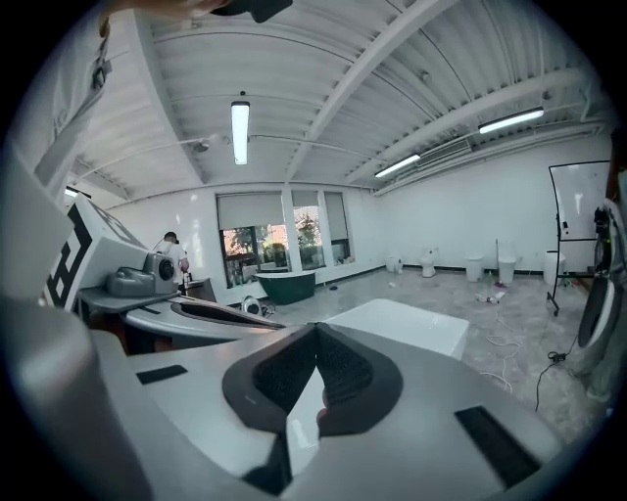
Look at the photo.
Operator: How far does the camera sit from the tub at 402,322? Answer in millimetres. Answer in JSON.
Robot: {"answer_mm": 952}
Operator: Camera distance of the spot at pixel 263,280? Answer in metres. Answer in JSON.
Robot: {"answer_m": 2.674}
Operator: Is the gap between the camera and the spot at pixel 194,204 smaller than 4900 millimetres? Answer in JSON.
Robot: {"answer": true}
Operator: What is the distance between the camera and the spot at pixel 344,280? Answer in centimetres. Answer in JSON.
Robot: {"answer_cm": 400.9}
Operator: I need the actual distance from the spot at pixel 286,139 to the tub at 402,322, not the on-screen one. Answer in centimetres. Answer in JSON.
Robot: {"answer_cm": 253.2}
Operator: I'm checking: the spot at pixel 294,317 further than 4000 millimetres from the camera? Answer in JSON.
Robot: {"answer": false}
